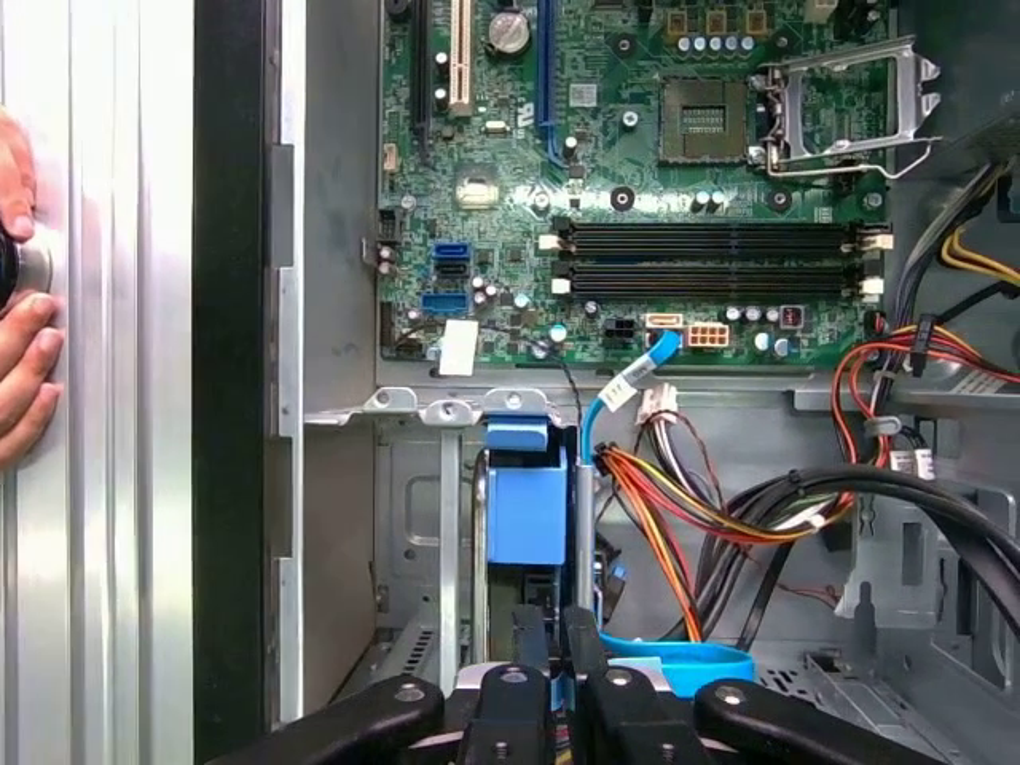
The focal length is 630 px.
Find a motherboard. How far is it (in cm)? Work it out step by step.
Location: (611, 174)
Opposite edges: (380, 184), (885, 184)
Size in the image = 885 - 380 = 505 px
Actual size ≈ 24.2 cm
Distance = focal length * actual size / size in the image = 630 * 24.2 / 505 = 30.2 cm
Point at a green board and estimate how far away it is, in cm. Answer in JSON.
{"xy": [603, 80], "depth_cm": 30.4}
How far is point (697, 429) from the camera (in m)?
0.314
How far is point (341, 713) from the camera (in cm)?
9.9
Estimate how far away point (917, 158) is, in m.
0.278
